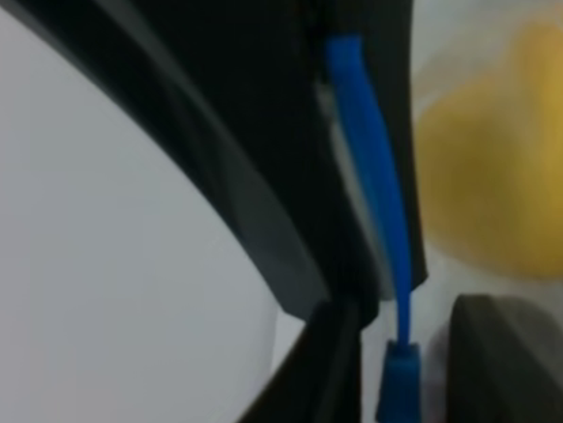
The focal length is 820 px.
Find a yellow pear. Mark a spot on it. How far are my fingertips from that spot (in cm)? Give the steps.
Where the fingertips would meet: at (408, 355), depth: about 12.4 cm
Yellow pear: at (516, 150), depth: about 21.7 cm
Ahead = object depth - fingertip depth = 21.7 - 12.4 = 9.3 cm
Right of the fingertips: about 3.1 cm
Down from the fingertips: about -3.1 cm
Distance = sqrt(ahead^2 + right^2 + down^2) = sqrt(9.3^2 + 3.1^2 + (-3.1)^2) = 10.3 cm
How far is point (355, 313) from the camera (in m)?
0.113
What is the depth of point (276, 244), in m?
0.119
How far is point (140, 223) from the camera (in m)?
0.477
